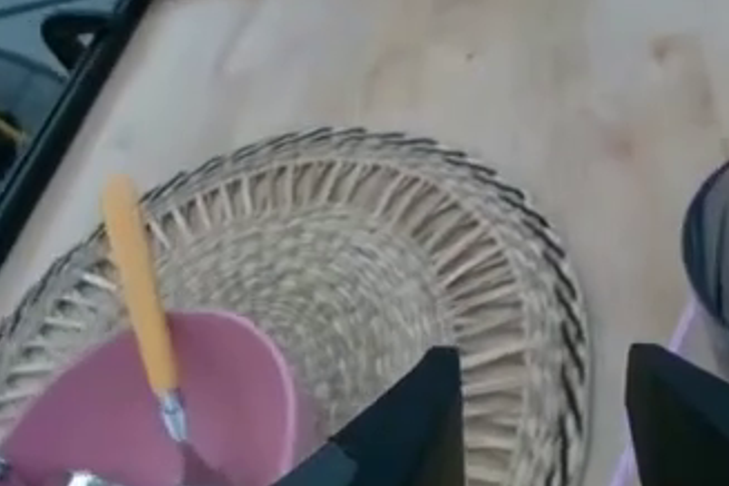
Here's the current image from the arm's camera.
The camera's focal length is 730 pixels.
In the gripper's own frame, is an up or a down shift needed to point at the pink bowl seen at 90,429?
Go down.
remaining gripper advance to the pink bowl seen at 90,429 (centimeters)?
Looks like 18.1 cm.
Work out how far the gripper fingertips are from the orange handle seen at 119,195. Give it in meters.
The gap is 0.274 m.
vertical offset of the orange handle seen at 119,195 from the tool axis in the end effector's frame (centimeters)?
Move the gripper 3.4 cm down.
